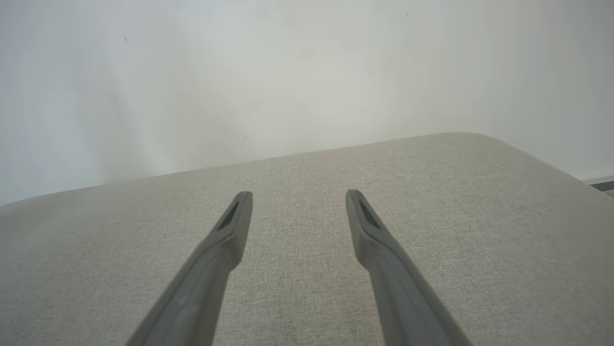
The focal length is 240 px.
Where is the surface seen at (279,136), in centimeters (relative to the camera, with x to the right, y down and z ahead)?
(-7.2, -13.6, 57.5)

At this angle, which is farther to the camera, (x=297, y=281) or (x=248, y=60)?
(x=248, y=60)

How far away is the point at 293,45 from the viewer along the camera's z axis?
0.48 metres

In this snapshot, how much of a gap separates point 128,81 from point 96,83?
0.08 metres

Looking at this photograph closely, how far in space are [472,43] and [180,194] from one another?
0.65 m

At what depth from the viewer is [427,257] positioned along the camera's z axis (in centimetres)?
19.2

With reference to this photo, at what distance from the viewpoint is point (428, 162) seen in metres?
0.33

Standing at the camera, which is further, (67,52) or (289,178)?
(67,52)

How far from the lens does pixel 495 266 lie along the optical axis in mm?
178

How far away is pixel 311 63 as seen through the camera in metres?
0.50

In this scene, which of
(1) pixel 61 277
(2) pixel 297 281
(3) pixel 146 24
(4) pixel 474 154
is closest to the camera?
(2) pixel 297 281

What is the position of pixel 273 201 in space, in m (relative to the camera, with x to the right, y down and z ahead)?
(-0.044, 0.012, 0.288)

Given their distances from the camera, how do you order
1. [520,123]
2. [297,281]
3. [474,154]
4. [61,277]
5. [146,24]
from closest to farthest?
1. [297,281]
2. [61,277]
3. [474,154]
4. [146,24]
5. [520,123]

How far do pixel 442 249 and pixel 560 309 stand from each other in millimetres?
81

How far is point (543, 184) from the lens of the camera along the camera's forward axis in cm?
25.8

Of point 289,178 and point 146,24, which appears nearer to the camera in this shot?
point 289,178

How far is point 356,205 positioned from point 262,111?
0.51 m

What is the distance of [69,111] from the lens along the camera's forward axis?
52.4 cm

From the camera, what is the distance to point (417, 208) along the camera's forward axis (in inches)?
9.56

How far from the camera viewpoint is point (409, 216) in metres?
0.23

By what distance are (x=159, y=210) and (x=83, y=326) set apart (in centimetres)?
15.4

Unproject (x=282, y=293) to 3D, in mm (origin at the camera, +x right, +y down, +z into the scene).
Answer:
(-21, 80, 181)

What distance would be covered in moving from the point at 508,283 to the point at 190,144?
24.84 inches
